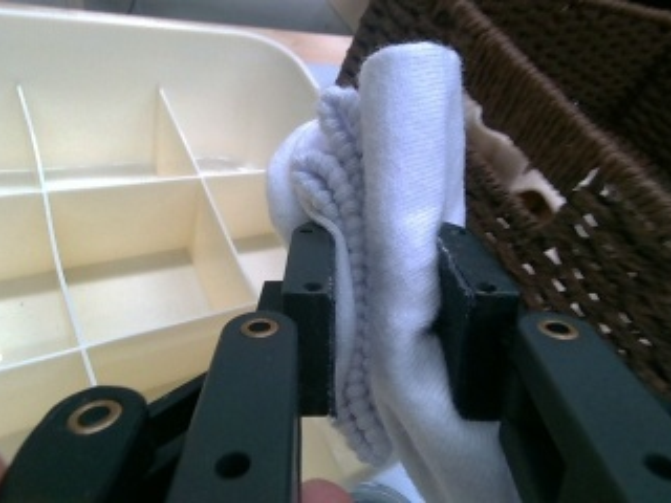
(1) From where the camera stands, is the surface at x=642, y=112 or the folded white sock at pixel x=403, y=210 closer?
Solution: the folded white sock at pixel x=403, y=210
(2) The surface at x=349, y=57 to the folded white sock at pixel x=403, y=210, how far, in m? Roughly is fine.
Solution: 0.23 m
(3) Now determine: the surface at x=336, y=95 or the surface at x=477, y=309, which is farther from the camera?
Solution: the surface at x=336, y=95
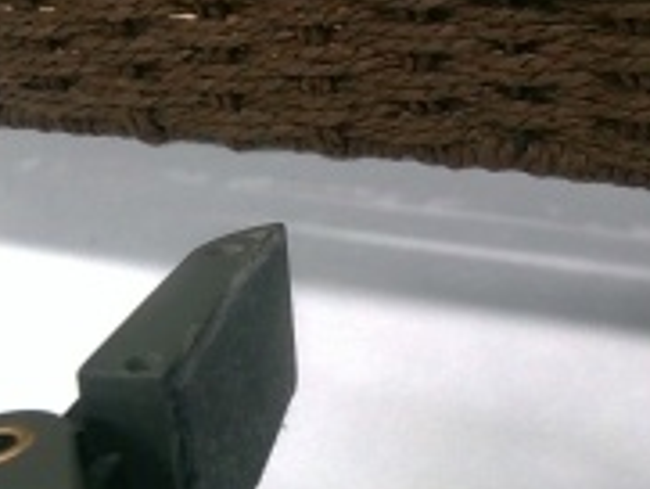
(4) From where the camera stands, is the surface at x=404, y=48 or the surface at x=102, y=469 closer?
Solution: the surface at x=102, y=469
(5) The surface at x=515, y=66 to the basket wall at pixel x=623, y=37, how far, in m? Roughly is fine.
Solution: 0.02 m
(6) Now determine: the basket wall at pixel x=623, y=37 or the surface at x=131, y=397, which is farther from the camera?
Solution: the basket wall at pixel x=623, y=37
